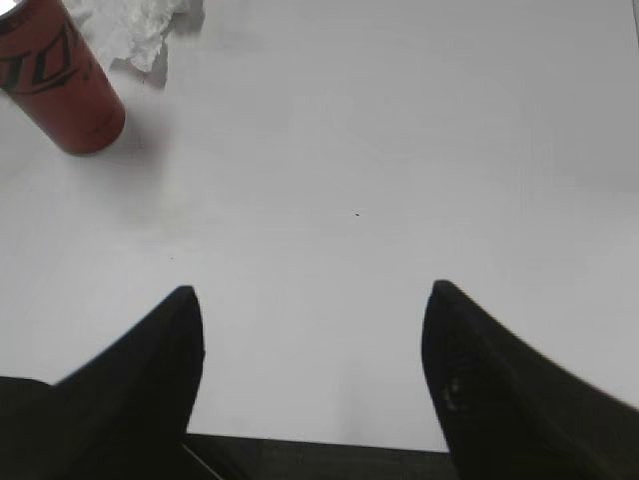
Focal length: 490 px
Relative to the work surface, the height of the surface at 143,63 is 2 cm.
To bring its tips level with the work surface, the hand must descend 21 cm.
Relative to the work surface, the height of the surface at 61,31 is 11 cm.
